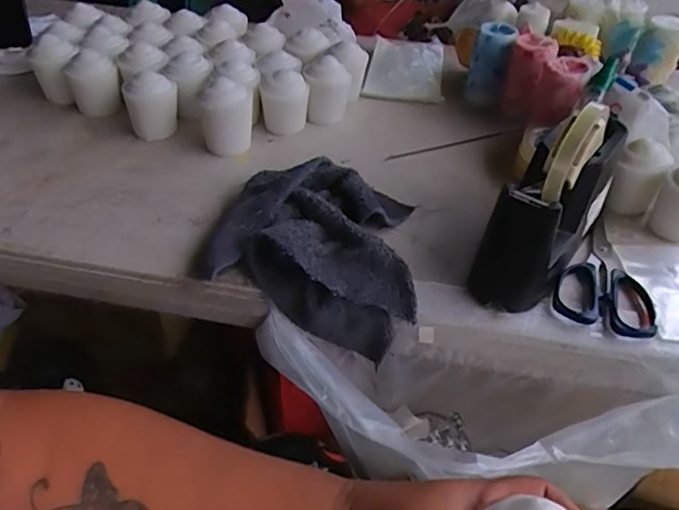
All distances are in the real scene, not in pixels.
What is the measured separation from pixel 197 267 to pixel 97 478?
0.723ft

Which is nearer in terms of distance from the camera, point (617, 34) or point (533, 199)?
point (533, 199)

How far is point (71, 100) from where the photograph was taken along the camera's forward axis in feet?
2.207

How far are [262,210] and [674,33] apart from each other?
557 mm

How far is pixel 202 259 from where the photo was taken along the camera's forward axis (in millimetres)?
468

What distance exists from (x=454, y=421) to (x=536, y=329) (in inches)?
7.67

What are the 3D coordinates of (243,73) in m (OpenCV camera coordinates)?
(-0.110, -0.208, 0.627)

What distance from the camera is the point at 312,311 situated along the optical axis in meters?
0.443

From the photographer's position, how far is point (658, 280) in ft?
1.557

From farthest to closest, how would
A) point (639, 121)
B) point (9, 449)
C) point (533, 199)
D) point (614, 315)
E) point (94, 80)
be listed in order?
1. point (94, 80)
2. point (639, 121)
3. point (614, 315)
4. point (533, 199)
5. point (9, 449)

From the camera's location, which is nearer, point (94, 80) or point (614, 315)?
point (614, 315)

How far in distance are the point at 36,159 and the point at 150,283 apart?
0.753ft

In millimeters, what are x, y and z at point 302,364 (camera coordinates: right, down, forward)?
(-30, 90, 448)

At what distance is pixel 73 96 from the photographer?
660 mm

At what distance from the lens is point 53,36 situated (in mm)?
647

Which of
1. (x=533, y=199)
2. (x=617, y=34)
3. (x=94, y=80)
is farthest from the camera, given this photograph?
(x=617, y=34)

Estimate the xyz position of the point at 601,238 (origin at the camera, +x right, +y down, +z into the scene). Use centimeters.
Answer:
(25.0, -1.6, 52.4)

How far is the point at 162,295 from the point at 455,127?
16.14 inches

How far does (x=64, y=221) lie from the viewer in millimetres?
516

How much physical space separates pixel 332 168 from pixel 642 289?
30.5cm

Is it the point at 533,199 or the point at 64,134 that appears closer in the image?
the point at 533,199

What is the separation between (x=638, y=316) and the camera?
446 mm

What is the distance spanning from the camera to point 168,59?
66.0 centimetres
